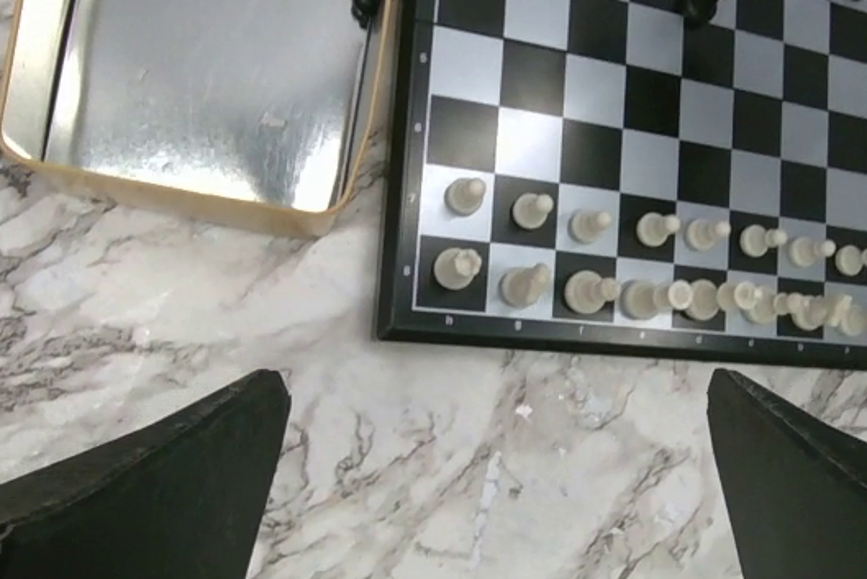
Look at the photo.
In the gripper's forward direction, the gap from the tips to the board near 602,107 measures twenty-one centimetres.
The board near 602,107 is positioned to the gripper's right.
